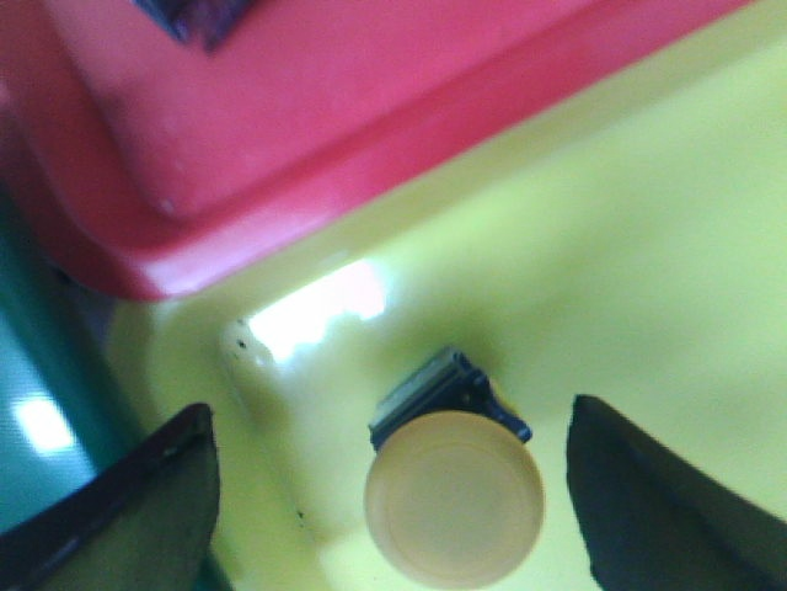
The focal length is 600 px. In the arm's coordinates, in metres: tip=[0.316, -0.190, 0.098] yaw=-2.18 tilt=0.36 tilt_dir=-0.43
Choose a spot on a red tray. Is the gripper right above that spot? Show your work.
Red tray: at (247, 111)
Spot straight below the gripper: (408, 430)
Offset right in the picture ≈ -0.055 m
Offset up in the picture ≈ 0.089 m
Picture right, in the arm's axes = (cos(yaw), sin(yaw)) = (cos(-2.18), sin(-2.18)) = (-0.572, -0.820)
Picture up, in the arm's axes = (-sin(yaw), cos(yaw)) = (0.820, -0.572)
Move = offset right · picture right + offset up · picture up = -0.055 · (-0.572, -0.820) + 0.089 · (0.820, -0.572) = (0.104, -0.006) m
Goal = tip + move = (0.316, -0.190) + (0.104, -0.006) = (0.420, -0.196) m
Length of the move = √(0.104² + (-0.006)²) = 0.104 m
Lined up (within 0.02 m)? 0.104 ≥ 0.02, so no
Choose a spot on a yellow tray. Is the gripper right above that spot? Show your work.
Yellow tray: at (640, 246)
Spot straight below the gripper: (408, 430)
Offset right in the picture ≈ 0.072 m
Offset up in the picture ≈ 0.042 m
Picture right, in the arm's axes = (cos(yaw), sin(yaw)) = (cos(-2.18), sin(-2.18)) = (-0.572, -0.820)
Picture up, in the arm's axes = (-sin(yaw), cos(yaw)) = (0.820, -0.572)
Move = offset right · picture right + offset up · picture up = 0.072 · (-0.572, -0.820) + 0.042 · (0.820, -0.572) = (-0.007, -0.083) m
Goal = tip + move = (0.316, -0.190) + (-0.007, -0.083) = (0.309, -0.273) m
Length of the move = √((-0.007)² + (-0.083)²) = 0.083 m
Lined up (within 0.02 m)? 0.083 ≥ 0.02, so no
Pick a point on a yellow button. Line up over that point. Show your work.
Yellow button: at (454, 499)
Spot straight below the gripper: (408, 430)
Offset right in the picture ≈ 0.010 m
Offset up in the picture ≈ -0.014 m
Picture right, in the arm's axes = (cos(yaw), sin(yaw)) = (cos(-2.18), sin(-2.18)) = (-0.572, -0.820)
Picture up, in the arm's axes = (-sin(yaw), cos(yaw)) = (0.820, -0.572)
Move = offset right · picture right + offset up · picture up = 0.010 · (-0.572, -0.820) + (-0.014) · (0.820, -0.572) = (-0.017, 0.000) m
Goal = tip + move = (0.316, -0.190) + (-0.017, 0.000) = (0.299, -0.190) m
Length of the move = √((-0.017)² + 0.000²) = 0.017 m
Lined up to begin with (within 0.02 m)? 0.017 < 0.02, so yes
